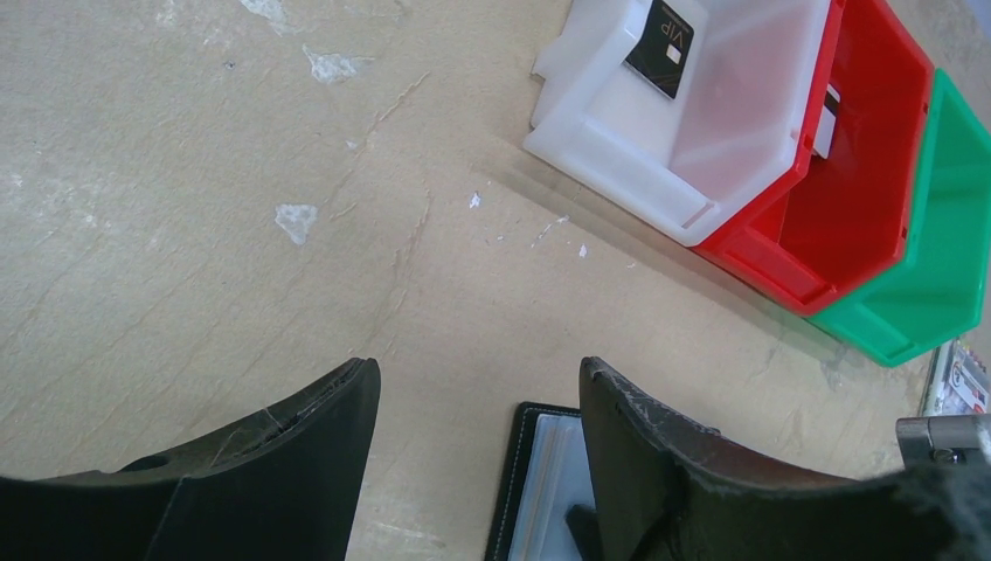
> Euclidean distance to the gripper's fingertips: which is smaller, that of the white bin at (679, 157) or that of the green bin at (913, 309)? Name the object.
The white bin.
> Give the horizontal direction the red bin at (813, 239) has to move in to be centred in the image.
Left.
